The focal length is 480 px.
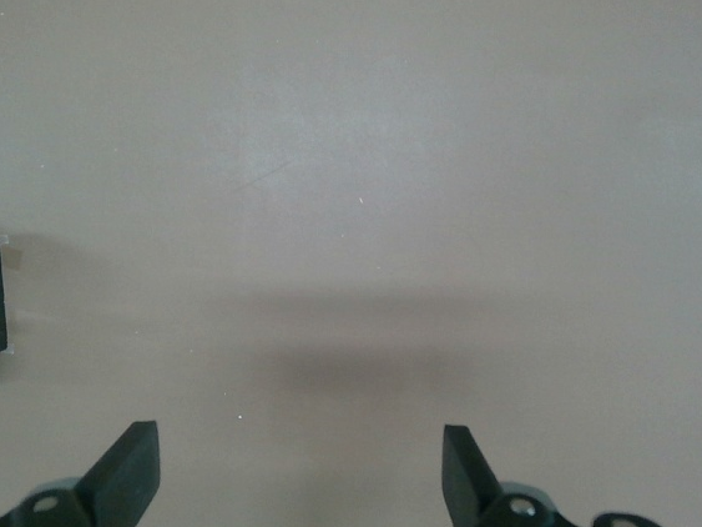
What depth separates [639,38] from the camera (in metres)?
0.539

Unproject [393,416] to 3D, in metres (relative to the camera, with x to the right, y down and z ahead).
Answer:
(0.051, 0.186, 0.590)

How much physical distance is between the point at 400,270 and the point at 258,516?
35.7 cm

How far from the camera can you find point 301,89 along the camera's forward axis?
21.24 inches

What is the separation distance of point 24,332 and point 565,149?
2.215 feet

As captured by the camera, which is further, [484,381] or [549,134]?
[484,381]

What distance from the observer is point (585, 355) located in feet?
1.916

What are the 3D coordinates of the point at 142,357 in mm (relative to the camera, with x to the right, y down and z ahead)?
(-252, 114, 576)

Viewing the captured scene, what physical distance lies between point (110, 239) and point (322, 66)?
0.316 m

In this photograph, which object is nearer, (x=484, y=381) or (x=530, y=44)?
(x=530, y=44)

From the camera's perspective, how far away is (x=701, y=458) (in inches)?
23.71

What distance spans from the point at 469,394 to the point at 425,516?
168 mm

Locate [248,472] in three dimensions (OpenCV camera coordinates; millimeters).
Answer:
(-127, 260, 596)

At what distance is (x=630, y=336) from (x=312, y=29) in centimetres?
51.5

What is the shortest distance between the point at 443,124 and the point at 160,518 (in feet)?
1.950

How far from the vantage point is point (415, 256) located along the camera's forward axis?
566 mm

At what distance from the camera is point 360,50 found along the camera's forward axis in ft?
1.756

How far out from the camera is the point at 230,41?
53.2 centimetres

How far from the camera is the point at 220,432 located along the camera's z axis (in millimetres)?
589

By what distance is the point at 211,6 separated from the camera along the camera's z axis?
1.727 feet
